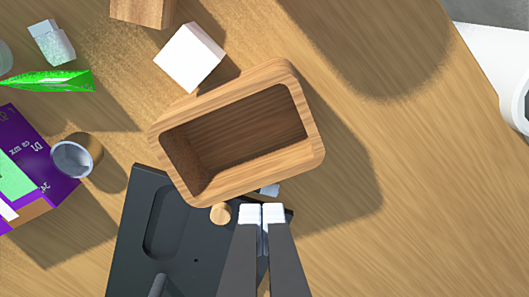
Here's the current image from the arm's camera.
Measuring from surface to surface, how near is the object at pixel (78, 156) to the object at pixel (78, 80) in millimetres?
41
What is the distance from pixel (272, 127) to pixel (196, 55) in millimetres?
99
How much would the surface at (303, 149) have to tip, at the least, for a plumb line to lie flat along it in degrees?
0
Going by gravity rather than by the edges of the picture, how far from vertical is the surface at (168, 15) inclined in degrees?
0
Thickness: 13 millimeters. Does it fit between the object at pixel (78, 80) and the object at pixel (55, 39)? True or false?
False
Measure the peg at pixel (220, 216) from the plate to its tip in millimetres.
12
